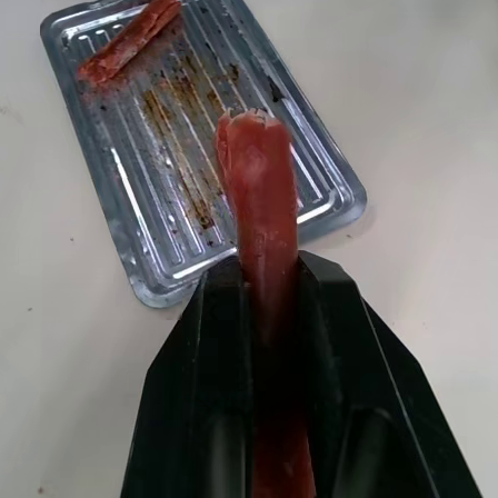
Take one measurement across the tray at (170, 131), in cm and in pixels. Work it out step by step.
Actual size ≈ 14.2 cm
Endpoints: (89, 169), (291, 76)
Size in the image = sqrt((291 - 89)^2 + (169 - 76)^2) = 222 px
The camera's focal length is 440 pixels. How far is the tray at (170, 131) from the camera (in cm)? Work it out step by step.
Distance = focal length * actual size / size in the image = 440 * 14.2 / 222 = 28.1 cm
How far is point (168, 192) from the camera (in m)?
0.260
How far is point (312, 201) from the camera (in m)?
0.259
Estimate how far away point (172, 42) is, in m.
0.304
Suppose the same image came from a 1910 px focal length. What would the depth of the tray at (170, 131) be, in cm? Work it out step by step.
Distance = focal length * actual size / size in the image = 1910 * 14.2 / 222 = 122.2 cm
